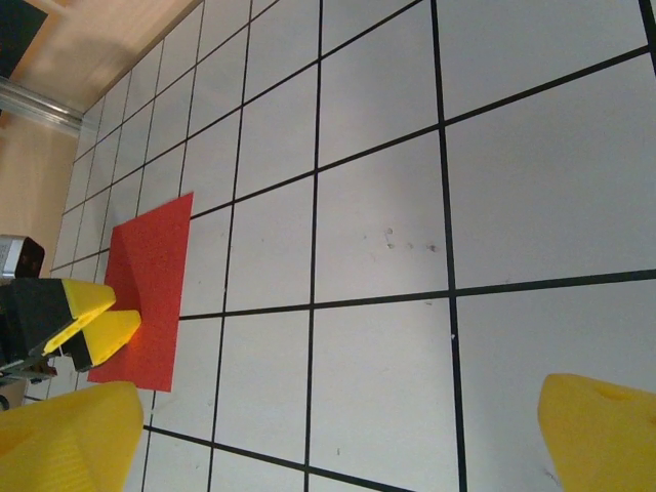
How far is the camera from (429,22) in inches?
10.27

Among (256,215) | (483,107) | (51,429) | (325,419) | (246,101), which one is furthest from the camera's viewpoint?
(246,101)

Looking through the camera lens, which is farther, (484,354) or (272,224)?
(272,224)

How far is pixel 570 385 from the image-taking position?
80 mm

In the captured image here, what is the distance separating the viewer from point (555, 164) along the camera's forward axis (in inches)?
7.58

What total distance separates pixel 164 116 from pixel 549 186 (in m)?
0.46

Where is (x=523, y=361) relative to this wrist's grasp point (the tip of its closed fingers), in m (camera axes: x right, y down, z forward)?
(0.087, 0.016, 0.090)

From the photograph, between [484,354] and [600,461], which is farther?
[484,354]

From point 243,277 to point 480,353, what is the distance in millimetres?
198

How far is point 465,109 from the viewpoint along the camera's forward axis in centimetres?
23.0

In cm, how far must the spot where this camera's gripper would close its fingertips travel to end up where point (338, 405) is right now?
16.1

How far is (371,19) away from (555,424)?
0.30 meters

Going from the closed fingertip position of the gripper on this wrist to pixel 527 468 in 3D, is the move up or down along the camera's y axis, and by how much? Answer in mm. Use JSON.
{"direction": "down", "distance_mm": 60}

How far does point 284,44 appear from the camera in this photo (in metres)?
0.36

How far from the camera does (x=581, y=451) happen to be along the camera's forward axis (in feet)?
0.25

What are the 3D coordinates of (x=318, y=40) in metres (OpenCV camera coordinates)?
(-0.008, -0.174, 0.334)

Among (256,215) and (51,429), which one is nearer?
(51,429)

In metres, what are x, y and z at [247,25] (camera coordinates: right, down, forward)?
(-0.084, -0.235, 0.419)

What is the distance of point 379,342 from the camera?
0.767ft

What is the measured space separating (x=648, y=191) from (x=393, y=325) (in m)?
0.13

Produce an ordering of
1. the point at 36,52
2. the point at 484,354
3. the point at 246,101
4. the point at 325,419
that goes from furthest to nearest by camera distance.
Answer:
the point at 36,52 > the point at 246,101 > the point at 325,419 > the point at 484,354

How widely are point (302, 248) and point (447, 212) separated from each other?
11.0cm

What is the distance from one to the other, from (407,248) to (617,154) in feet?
0.36

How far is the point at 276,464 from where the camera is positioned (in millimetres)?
265

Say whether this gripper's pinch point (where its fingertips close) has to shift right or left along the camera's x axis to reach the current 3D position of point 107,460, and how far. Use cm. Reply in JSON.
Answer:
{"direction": "left", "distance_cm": 4.6}

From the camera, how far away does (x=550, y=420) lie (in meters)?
0.09

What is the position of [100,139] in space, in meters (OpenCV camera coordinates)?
(-0.372, -0.181, 0.658)
